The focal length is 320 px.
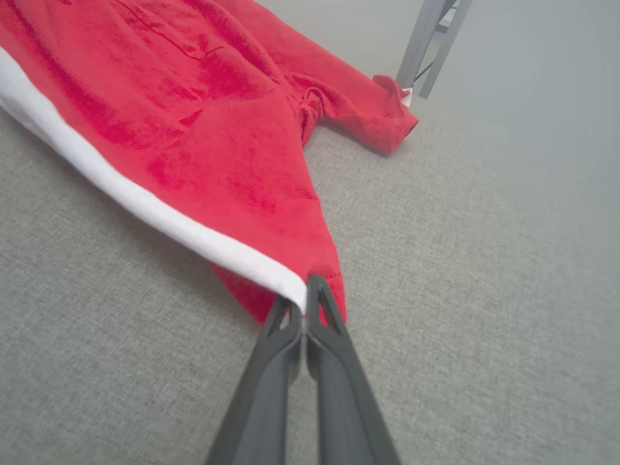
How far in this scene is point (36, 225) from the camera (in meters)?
0.140

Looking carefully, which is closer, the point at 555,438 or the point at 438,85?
the point at 555,438

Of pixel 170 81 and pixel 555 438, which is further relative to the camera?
pixel 170 81

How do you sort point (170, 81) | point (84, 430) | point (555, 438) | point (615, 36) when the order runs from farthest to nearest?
1. point (615, 36)
2. point (170, 81)
3. point (555, 438)
4. point (84, 430)

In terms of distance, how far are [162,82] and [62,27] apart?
64 millimetres

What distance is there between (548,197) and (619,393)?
0.481ft

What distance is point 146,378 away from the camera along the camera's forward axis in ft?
0.359

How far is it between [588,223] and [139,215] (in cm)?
28.7

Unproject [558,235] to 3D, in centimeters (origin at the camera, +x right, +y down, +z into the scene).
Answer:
(16.1, 0.2, 21.1)

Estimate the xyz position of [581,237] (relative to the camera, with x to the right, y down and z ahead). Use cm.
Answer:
(18.2, 0.4, 21.7)

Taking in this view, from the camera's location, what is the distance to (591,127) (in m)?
0.556

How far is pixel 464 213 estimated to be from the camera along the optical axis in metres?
0.202

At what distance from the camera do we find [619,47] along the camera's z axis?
0.486 m

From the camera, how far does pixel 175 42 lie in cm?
23.6

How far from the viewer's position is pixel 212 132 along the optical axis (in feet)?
0.563

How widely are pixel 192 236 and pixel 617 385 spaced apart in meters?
0.201

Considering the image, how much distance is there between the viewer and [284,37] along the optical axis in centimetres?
27.0

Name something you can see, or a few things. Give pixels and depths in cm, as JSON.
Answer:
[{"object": "garment", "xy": [196, 117], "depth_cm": 18.9}]
